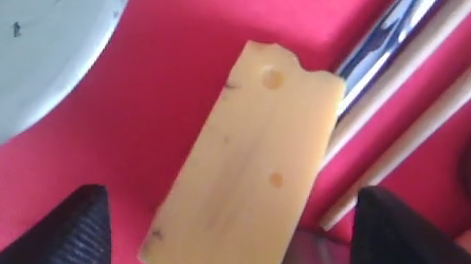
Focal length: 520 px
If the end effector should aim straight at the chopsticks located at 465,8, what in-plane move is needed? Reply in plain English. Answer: 6.6 centimeters right and 4.0 centimeters up, then it's aligned.
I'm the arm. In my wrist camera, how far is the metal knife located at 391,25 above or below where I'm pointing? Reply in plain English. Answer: Go 3.5 centimeters up.
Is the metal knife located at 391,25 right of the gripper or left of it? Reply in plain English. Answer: right
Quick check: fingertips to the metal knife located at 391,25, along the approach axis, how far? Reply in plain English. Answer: 4.6 centimeters ahead.
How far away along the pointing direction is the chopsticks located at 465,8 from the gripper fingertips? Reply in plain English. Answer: 4.6 centimeters more.
